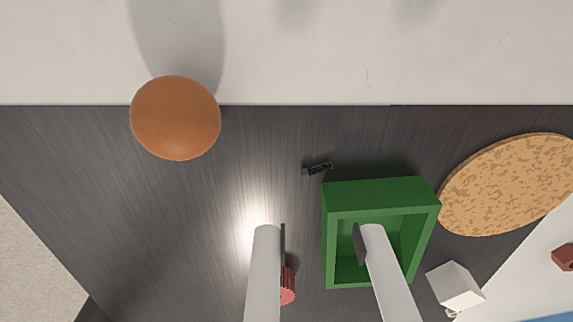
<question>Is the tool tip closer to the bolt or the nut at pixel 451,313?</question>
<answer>The bolt.</answer>
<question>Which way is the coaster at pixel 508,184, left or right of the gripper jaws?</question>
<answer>Right.</answer>
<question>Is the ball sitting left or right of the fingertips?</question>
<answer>Left.</answer>
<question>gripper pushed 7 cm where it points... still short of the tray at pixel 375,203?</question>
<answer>No.</answer>
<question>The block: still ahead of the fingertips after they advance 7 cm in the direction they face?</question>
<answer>No.</answer>
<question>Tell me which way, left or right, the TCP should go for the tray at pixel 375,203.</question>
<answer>Right.</answer>
